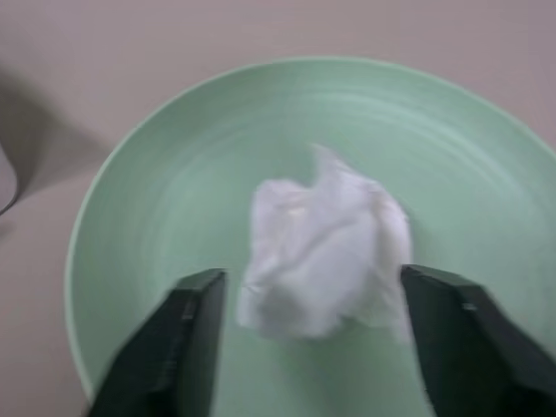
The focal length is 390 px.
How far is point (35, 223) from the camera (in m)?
0.18
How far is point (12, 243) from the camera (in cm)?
17.1
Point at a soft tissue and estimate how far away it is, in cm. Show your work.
Position in the image: (325, 255)
Opposite edges: (251, 239), (411, 245)
Span in pixels = sqrt((411 - 251)^2 + (245 - 239)^2) = 160 px
Actual span: about 6.0 cm
Distance from the camera = focal length * actual span / span in pixels = 390 * 6.0 / 160 = 14.6 cm
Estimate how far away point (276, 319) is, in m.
0.13
